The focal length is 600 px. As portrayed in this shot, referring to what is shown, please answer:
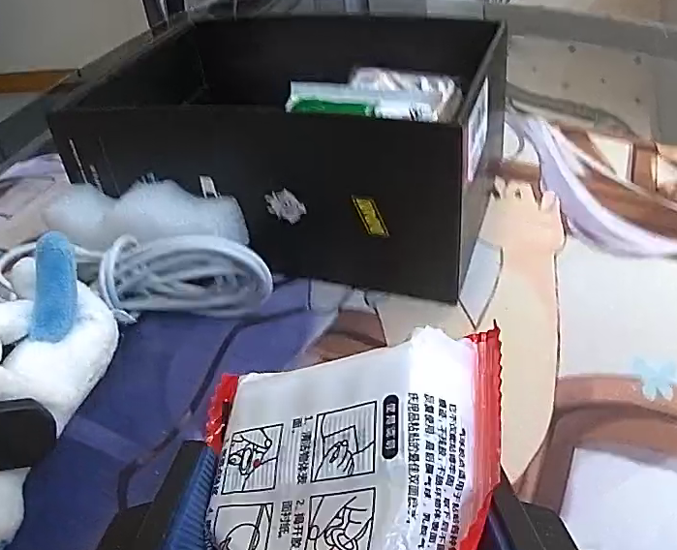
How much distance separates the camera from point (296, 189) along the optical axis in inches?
8.27

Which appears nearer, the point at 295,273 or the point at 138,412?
the point at 138,412

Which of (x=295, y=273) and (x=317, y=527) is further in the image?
(x=295, y=273)

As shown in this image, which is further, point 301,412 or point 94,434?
point 94,434

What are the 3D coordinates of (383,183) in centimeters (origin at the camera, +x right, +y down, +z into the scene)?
(1.5, -3.0, 19.6)

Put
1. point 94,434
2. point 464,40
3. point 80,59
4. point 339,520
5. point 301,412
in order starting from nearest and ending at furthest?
point 339,520 → point 301,412 → point 94,434 → point 464,40 → point 80,59

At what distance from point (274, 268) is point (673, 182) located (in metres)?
0.207

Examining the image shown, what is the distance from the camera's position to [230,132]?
20.5 cm

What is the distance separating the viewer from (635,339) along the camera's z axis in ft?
0.646

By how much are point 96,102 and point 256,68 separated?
0.097m

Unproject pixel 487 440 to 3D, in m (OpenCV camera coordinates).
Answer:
(0.027, 0.030, 0.102)

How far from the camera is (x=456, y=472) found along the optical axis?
9.6cm

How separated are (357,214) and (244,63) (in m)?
0.157

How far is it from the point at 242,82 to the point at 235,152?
13.4 cm

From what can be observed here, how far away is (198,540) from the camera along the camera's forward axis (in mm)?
100

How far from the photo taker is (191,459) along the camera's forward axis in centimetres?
10.9

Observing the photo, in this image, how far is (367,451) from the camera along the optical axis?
0.099 metres

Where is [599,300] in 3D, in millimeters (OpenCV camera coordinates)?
(100, 9, 213)

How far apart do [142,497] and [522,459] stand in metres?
0.117

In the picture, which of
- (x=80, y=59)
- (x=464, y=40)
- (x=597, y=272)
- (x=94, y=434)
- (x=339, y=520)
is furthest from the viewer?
(x=80, y=59)

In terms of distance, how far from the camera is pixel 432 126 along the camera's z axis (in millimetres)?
176

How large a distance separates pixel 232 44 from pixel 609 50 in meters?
0.378

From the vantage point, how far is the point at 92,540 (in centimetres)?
15.7
